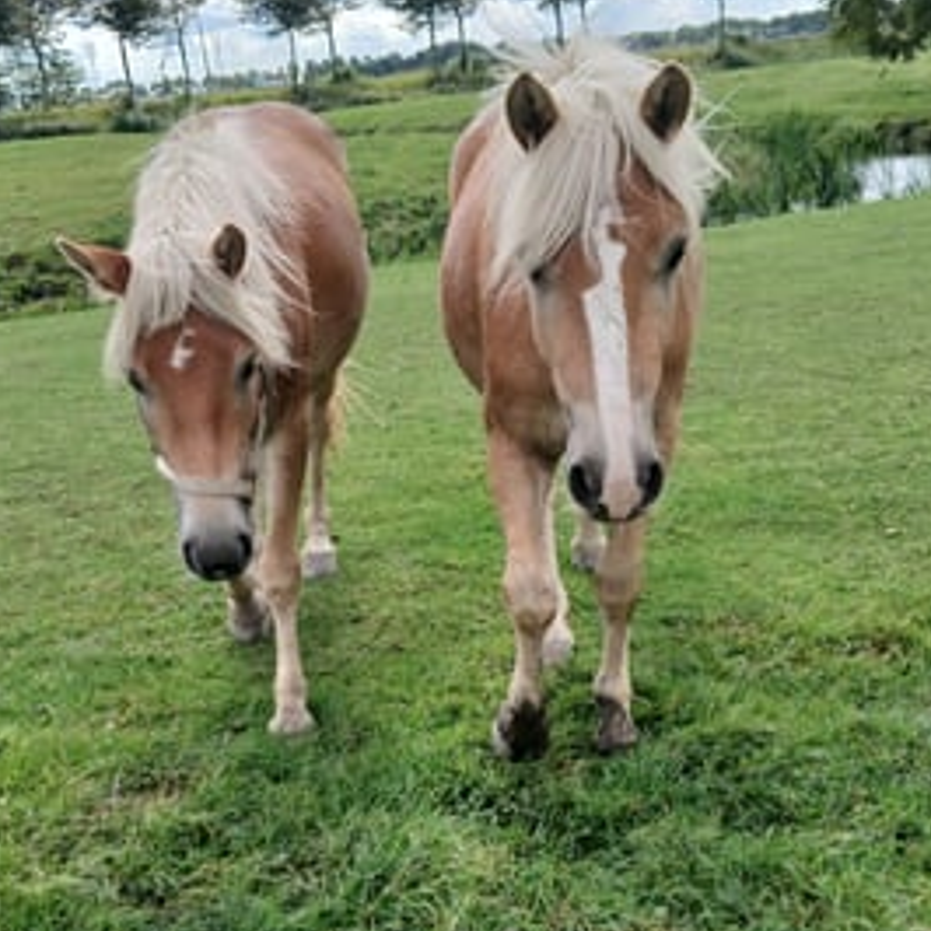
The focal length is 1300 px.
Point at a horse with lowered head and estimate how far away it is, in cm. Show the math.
Pixel: (579, 341)
Edges: (537, 754), (586, 40)
Apparent size = sqrt((586 - 537)**2 + (754 - 40)**2) = 716 px
Actual size ~ 145.0 cm
Depth = focal length * actual size / apparent size = 1300 * 145.0 / 716 = 263.3 cm
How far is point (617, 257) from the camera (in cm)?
256.6
